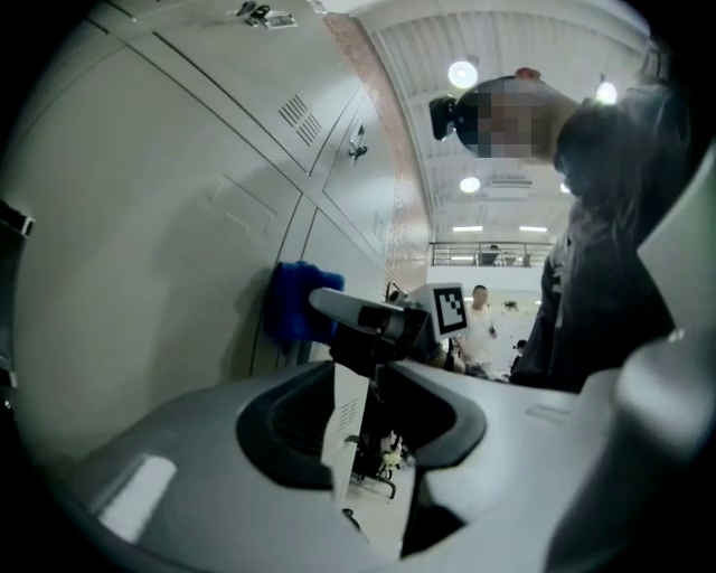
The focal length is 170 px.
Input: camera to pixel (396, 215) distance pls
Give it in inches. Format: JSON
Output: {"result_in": 81}
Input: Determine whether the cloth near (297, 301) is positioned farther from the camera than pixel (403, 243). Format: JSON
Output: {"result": false}
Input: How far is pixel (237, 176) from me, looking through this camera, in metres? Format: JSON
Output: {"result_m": 0.12}
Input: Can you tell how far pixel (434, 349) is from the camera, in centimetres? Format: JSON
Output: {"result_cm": 17}
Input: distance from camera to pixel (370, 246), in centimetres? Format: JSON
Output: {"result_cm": 38}
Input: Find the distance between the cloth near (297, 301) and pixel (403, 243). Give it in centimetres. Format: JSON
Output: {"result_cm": 236}
